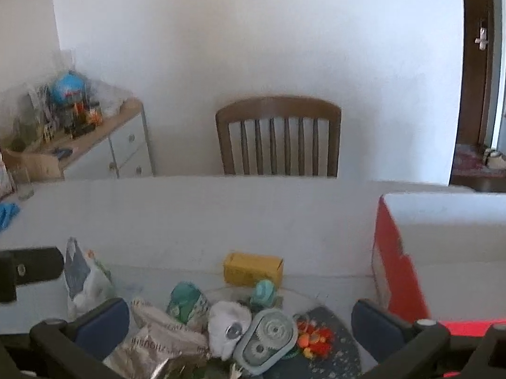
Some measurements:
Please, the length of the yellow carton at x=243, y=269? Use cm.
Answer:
Somewhere around 7.5 cm.
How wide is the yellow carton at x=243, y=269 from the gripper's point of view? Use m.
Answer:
I'd put it at 0.041 m.
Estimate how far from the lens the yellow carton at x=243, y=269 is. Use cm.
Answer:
Around 43.9 cm.
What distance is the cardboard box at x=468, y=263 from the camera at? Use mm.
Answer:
430 mm.
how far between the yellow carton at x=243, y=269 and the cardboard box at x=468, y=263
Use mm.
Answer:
Looks like 327 mm.
